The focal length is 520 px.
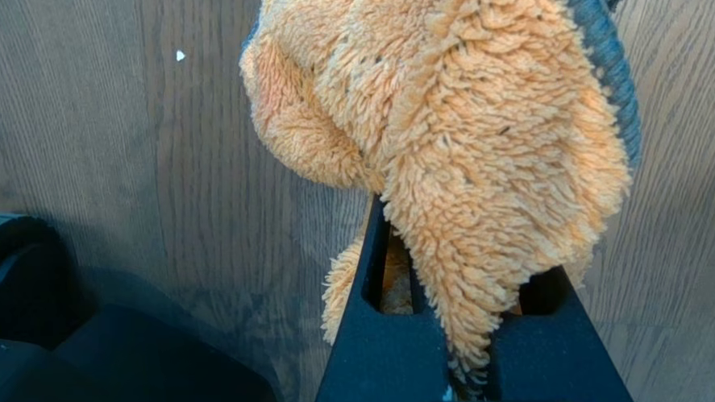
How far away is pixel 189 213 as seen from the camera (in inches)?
18.57

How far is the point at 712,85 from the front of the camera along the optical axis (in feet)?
1.258

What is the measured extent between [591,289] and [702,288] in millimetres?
108

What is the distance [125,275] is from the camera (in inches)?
20.05

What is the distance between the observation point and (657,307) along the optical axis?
1.602 ft

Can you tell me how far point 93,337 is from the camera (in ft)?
1.437

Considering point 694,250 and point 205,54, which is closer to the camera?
point 205,54

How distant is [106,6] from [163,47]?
0.048 meters

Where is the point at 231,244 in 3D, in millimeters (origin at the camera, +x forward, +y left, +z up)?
(483, 115, -39)

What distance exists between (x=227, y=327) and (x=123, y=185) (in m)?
0.170

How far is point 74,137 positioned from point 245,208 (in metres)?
0.151

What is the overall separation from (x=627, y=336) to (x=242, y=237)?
15.48 inches

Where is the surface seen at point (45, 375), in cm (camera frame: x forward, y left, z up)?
(32.4, 18.4, -10.2)

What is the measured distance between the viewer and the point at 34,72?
42.3 cm

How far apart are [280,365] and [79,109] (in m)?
0.306

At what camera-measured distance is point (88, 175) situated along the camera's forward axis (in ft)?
1.517

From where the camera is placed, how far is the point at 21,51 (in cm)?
41.5

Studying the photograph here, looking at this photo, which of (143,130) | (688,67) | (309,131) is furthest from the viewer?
(143,130)

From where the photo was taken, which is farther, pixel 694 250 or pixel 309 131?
pixel 694 250

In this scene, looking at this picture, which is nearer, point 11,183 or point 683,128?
point 683,128

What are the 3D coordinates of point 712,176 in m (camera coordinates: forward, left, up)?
(0.420, -0.307, 0.020)

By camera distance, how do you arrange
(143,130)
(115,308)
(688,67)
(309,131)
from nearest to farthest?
(309,131) → (688,67) → (143,130) → (115,308)

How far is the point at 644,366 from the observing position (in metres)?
0.527
